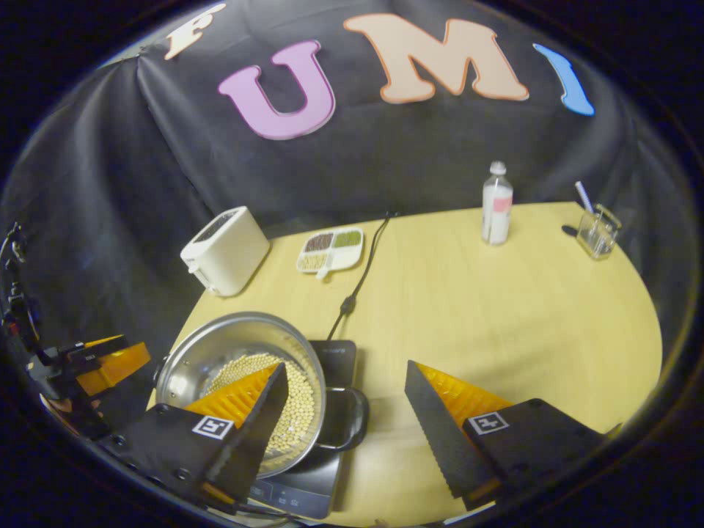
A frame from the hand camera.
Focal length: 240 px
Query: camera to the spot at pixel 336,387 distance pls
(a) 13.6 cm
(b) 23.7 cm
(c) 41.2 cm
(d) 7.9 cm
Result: (b) 23.7 cm
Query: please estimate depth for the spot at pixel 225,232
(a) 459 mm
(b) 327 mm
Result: (a) 459 mm
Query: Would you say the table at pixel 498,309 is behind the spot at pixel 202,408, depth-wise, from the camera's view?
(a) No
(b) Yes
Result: (b) Yes
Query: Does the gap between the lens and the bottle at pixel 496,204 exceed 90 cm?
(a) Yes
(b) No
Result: (b) No
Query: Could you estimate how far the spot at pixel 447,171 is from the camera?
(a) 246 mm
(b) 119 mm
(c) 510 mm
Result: (c) 510 mm
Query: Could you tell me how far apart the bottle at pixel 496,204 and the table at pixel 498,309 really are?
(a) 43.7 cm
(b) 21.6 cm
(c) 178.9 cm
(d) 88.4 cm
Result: (b) 21.6 cm
